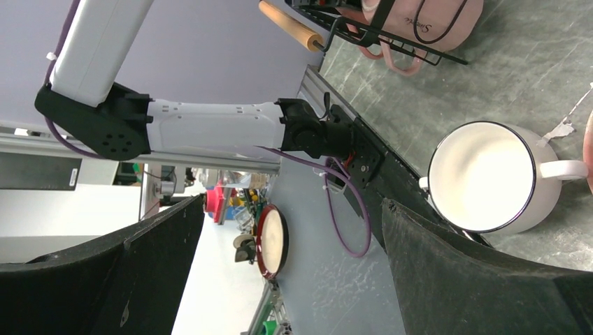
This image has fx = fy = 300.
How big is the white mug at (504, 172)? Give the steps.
Real span ≈ 10.3 cm
Endpoints: (470, 230), (530, 131)
Apparent span = √((530 - 470)² + (230 - 131)²) = 116 px
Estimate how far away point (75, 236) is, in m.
2.74
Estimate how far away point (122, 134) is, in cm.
39.6
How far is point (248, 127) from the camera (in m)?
0.46
